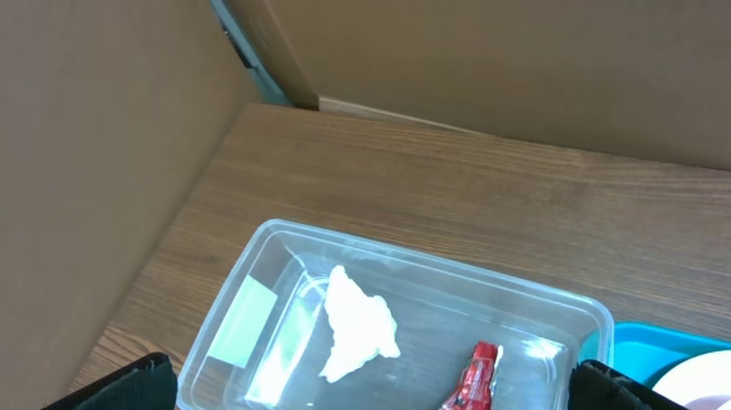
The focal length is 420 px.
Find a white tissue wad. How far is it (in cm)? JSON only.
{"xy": [361, 318], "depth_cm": 39.3}
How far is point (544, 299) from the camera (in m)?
0.320
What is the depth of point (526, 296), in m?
0.329
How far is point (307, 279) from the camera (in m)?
0.475
